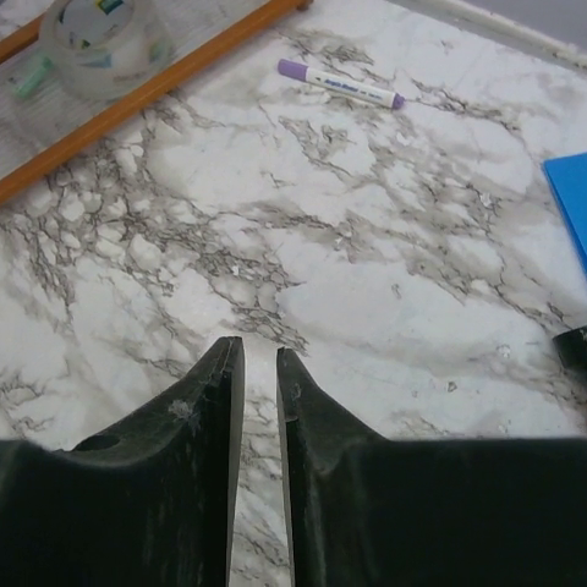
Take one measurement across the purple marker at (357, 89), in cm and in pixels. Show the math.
True span ≈ 12.3 cm
Edge pixels: (278, 65), (403, 103)
Apparent span = √((403 - 278)² + (103 - 65)²) = 131 px
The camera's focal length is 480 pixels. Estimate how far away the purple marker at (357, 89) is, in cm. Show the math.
Distance from the camera = focal length · true span / apparent span = 480 · 12.3 / 131 = 45.1 cm
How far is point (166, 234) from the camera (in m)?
0.416
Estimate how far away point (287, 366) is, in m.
0.127
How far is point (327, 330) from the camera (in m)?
0.362
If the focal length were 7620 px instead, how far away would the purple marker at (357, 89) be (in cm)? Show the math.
Distance from the camera = focal length · true span / apparent span = 7620 · 12.3 / 131 = 715.5 cm
